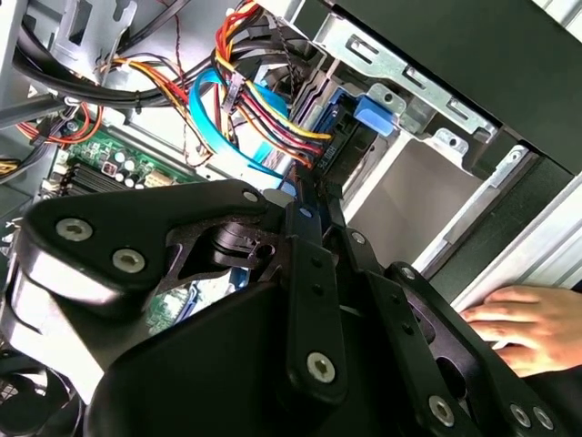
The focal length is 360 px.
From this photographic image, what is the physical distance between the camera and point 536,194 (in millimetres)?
152

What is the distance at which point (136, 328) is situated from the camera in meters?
0.070

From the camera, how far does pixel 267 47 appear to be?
219 mm

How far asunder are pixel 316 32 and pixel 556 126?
0.332 feet

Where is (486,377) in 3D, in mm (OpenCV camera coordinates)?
(47, 38, 85)

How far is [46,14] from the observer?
0.849ft

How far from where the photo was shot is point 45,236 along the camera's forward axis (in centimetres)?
6.3

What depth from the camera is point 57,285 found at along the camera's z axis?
0.064 metres

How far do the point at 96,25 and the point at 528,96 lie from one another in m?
0.239

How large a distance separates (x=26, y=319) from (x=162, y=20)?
25.6 cm

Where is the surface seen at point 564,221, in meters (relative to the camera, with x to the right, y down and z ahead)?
(0.276, 0.005, 0.357)

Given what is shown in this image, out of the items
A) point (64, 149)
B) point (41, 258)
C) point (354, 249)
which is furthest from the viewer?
point (64, 149)

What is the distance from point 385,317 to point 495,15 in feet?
0.368

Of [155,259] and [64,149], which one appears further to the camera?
[64,149]

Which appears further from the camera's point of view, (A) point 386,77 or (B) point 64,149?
(B) point 64,149

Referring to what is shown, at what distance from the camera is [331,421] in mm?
64

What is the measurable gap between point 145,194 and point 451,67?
4.51 inches

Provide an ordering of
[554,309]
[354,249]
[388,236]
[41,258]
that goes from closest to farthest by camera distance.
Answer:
[41,258] → [354,249] → [388,236] → [554,309]

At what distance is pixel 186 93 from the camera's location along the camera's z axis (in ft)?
0.778

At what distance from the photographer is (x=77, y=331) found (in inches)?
2.54

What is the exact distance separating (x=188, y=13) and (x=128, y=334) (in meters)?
0.268

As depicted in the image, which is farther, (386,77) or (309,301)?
(386,77)

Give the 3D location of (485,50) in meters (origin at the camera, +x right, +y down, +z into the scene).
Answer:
(0.070, -0.060, 0.128)
